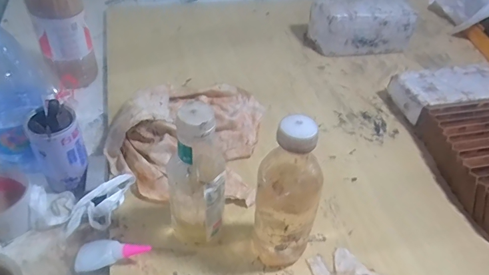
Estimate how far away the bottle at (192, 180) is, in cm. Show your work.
Edge pixels: (197, 101), (197, 242)
True size ≈ 16.5 cm
Size in pixels = 242 − 101 = 141 px
Focal length ≈ 400 px
Distance = focal length × true size ÷ size in pixels = 400 × 16.5 ÷ 141 = 46.8 cm
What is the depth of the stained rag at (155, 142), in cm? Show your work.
Edge pixels: (104, 144), (256, 144)
True size ≈ 24.5 cm
Size in pixels = 256 − 104 = 152 px
Distance = focal length × true size ÷ size in pixels = 400 × 24.5 ÷ 152 = 64.5 cm
